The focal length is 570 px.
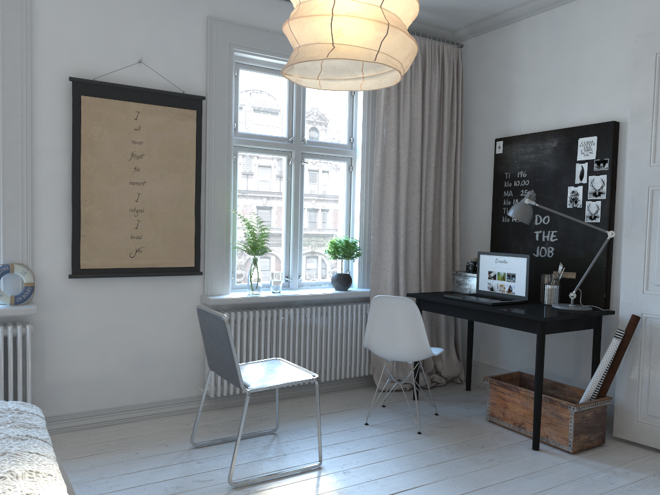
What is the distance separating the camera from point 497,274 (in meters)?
3.86

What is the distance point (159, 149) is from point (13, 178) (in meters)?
0.81

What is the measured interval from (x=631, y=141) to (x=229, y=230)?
2.50 m

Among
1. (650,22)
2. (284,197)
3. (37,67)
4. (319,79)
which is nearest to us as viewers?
(319,79)

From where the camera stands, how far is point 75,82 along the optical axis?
10.6 ft

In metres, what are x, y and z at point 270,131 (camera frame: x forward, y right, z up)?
(4.05, -0.42, 0.90)

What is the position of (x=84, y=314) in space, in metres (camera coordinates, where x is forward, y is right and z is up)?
(3.36, -1.44, -0.33)

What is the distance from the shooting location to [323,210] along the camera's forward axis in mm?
4321

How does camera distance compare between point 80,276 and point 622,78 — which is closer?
point 80,276

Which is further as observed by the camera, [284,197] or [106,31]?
[284,197]

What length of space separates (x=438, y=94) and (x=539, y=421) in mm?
2520

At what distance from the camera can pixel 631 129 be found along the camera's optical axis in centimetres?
328

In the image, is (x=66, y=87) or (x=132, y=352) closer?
(x=66, y=87)

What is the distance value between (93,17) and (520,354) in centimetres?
357

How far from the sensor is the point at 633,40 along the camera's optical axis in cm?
344

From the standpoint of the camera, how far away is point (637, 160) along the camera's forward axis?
10.7 feet

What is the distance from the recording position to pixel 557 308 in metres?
3.44

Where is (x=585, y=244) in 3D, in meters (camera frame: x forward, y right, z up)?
(3.66, 1.64, 0.09)

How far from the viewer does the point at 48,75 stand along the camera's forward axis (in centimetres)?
318

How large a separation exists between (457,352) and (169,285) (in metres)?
2.31

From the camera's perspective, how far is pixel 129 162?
3398 millimetres

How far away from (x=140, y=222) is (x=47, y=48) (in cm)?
108

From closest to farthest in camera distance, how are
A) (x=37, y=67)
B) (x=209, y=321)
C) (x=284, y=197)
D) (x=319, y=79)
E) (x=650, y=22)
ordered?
(x=319, y=79)
(x=209, y=321)
(x=37, y=67)
(x=650, y=22)
(x=284, y=197)
